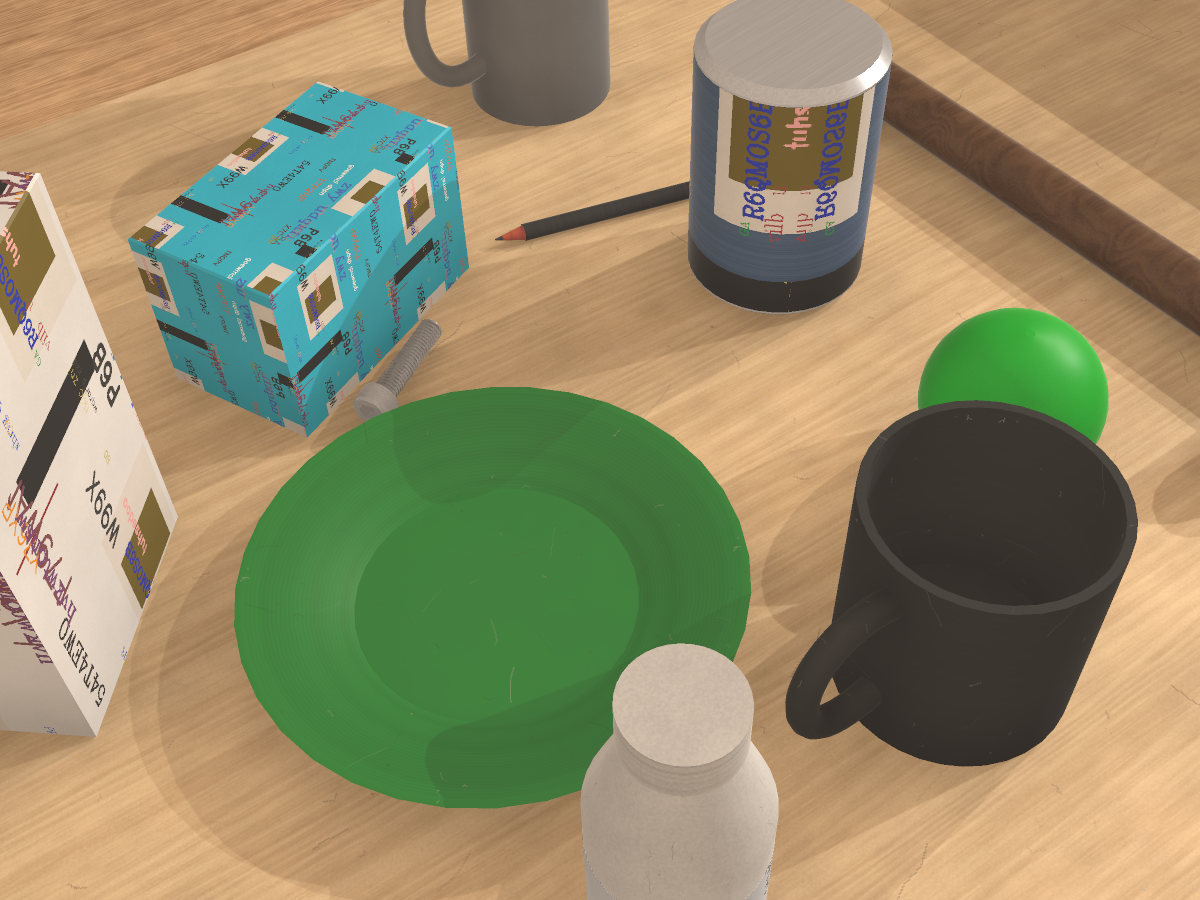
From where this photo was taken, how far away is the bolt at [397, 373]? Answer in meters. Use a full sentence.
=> The estimated depth of the bolt at [397, 373] from the camera is 0.553 meters.
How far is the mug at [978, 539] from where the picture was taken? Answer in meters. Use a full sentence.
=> Along the camera's viewing axis, the mug at [978, 539] is 0.481 meters out.
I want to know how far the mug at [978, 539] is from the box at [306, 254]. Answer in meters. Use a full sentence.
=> The box at [306, 254] lies at a distance from the mug at [978, 539] of about 0.256 meters.
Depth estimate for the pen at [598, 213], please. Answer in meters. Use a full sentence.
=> Along the camera's viewing axis, the pen at [598, 213] is 0.622 meters out.
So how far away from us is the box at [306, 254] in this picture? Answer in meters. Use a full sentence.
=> The depth at the box at [306, 254] is 0.505 meters.
